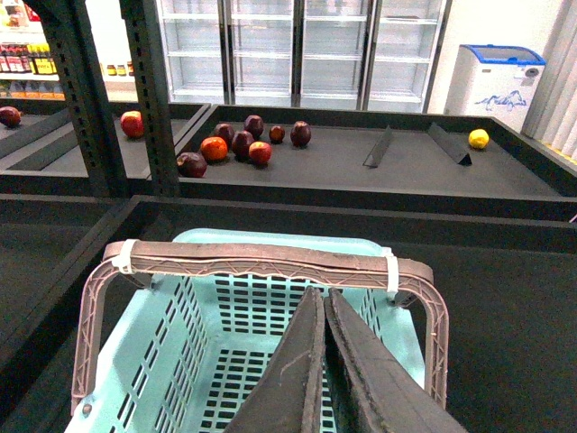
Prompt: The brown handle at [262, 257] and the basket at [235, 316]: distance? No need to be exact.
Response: About 0.31 metres.

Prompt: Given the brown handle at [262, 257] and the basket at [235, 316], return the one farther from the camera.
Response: The basket.

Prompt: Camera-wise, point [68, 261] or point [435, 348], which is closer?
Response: Point [435, 348].

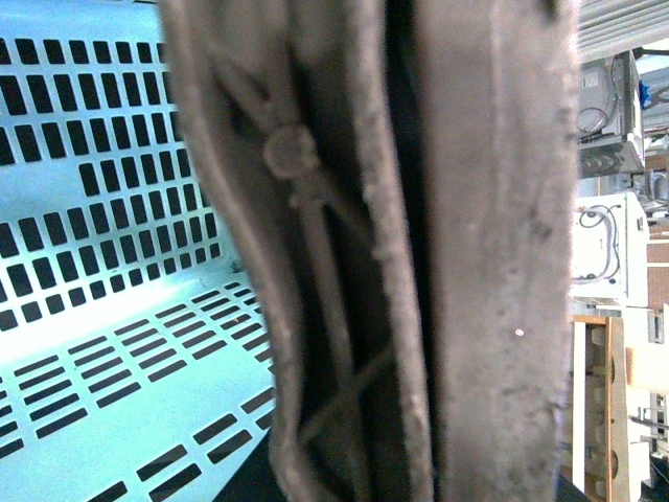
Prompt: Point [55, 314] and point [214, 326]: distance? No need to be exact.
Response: About 0.10 metres.

